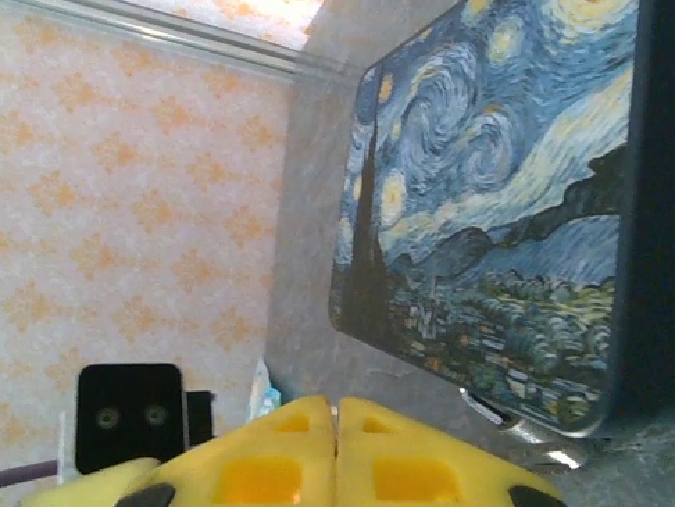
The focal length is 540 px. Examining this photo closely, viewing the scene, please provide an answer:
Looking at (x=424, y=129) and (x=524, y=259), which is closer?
(x=524, y=259)

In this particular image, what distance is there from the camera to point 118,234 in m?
0.706

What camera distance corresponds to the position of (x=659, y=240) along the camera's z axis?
0.113 m

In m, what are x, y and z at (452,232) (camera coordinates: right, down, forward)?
(0.036, -0.007, 0.172)

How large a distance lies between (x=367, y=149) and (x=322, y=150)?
325 millimetres

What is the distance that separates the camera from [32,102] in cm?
69.3

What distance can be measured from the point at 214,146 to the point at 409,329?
2.096 feet

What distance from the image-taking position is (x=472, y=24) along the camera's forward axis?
6.88 inches

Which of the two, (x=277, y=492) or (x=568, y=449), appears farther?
(x=568, y=449)

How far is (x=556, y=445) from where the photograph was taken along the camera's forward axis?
219 millimetres

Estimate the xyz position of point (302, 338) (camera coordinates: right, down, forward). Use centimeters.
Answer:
(-3.5, 8.3, 54.3)

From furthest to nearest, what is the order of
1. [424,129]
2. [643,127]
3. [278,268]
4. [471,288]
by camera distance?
[278,268]
[424,129]
[471,288]
[643,127]

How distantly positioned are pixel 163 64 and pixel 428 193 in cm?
68.5

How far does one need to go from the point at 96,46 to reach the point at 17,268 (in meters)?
0.318

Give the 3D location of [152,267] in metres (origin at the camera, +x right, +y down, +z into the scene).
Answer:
(-0.243, 0.018, 0.714)

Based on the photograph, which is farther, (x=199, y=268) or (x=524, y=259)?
(x=199, y=268)

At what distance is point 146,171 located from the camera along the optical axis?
0.731 metres

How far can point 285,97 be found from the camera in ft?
2.694

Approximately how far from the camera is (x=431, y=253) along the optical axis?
0.601ft

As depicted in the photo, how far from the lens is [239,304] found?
2.450 ft

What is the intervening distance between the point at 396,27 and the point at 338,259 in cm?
25.3

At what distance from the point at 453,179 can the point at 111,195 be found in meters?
0.634

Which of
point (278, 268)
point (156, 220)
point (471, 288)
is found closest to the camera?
point (471, 288)
